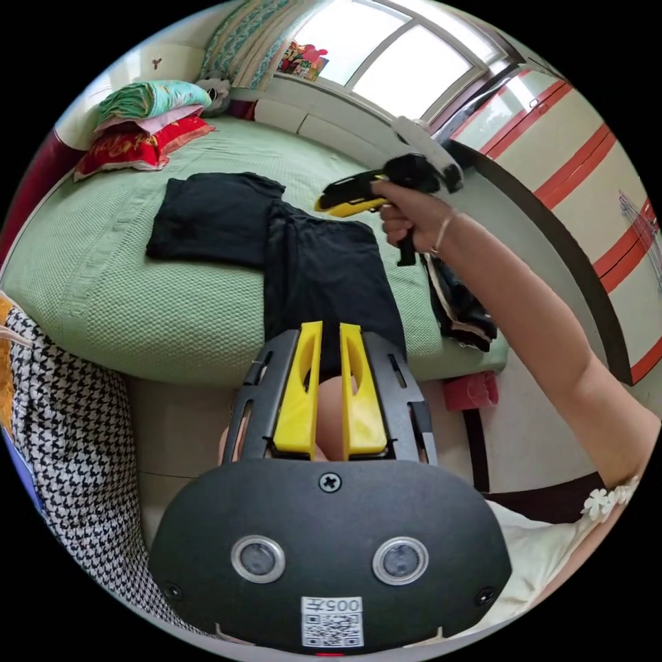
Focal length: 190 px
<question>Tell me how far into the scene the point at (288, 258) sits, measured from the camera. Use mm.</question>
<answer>444</answer>
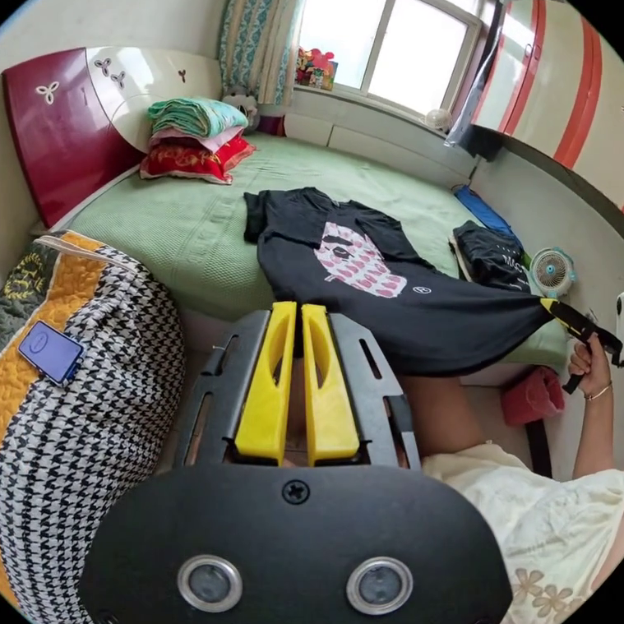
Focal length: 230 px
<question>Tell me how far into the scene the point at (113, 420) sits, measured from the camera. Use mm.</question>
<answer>432</answer>
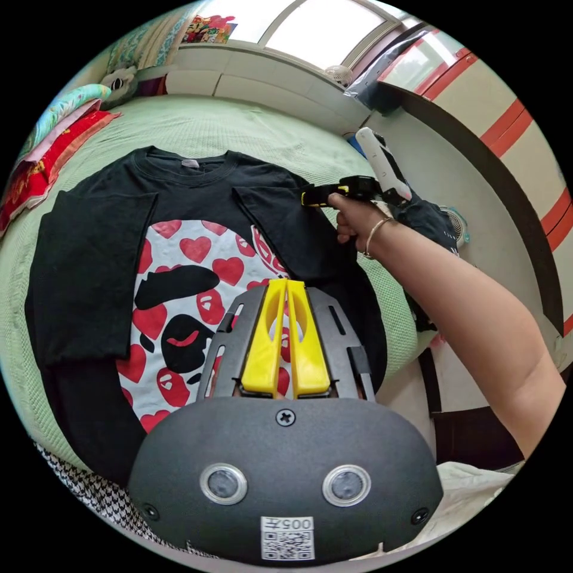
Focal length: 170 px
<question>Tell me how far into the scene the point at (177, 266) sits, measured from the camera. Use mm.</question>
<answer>218</answer>
